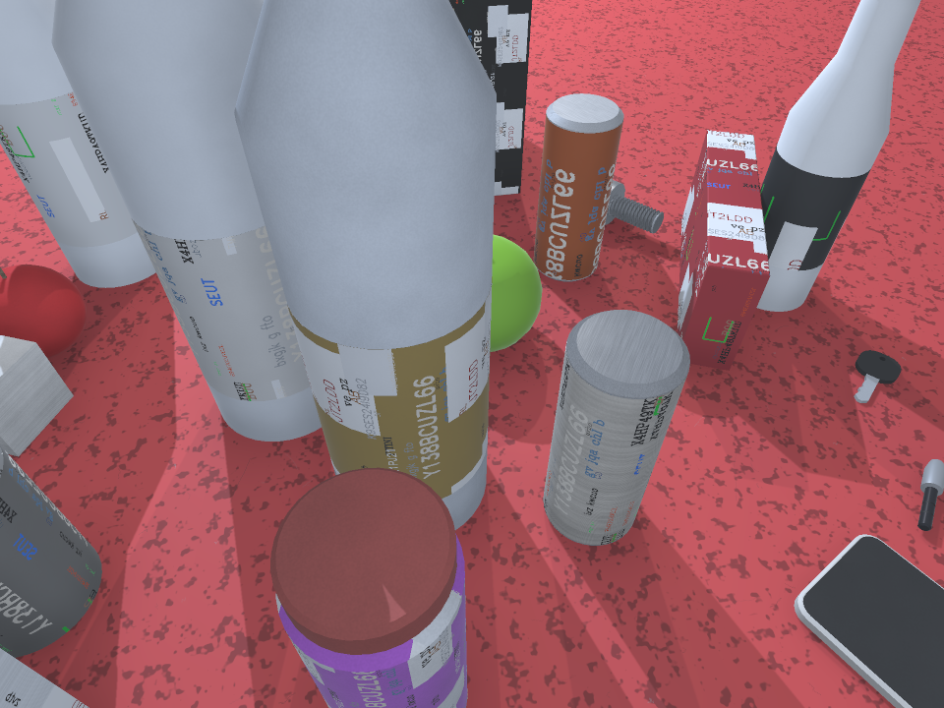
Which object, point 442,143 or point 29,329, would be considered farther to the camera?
point 29,329

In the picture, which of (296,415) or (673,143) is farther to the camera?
(673,143)

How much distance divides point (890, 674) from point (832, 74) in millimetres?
331

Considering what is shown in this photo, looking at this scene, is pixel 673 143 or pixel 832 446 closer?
pixel 832 446

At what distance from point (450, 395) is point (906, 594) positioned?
0.259m

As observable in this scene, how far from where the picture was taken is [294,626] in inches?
7.38

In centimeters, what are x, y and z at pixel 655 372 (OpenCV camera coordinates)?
(7.6, 0.7, 26.0)

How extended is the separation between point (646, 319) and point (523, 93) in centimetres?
32.4

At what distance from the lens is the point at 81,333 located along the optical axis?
450 millimetres

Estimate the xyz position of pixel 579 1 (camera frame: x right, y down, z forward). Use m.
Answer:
(0.169, -0.553, 0.988)

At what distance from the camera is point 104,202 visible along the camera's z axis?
0.460m

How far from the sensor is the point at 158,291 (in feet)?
1.647

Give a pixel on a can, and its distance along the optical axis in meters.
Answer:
(611, 422), 0.269 meters

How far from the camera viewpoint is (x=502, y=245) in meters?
0.418

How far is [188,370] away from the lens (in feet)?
1.453

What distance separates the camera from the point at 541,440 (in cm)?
40.1

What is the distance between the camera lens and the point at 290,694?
0.977 ft

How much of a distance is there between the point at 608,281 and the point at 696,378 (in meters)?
0.114
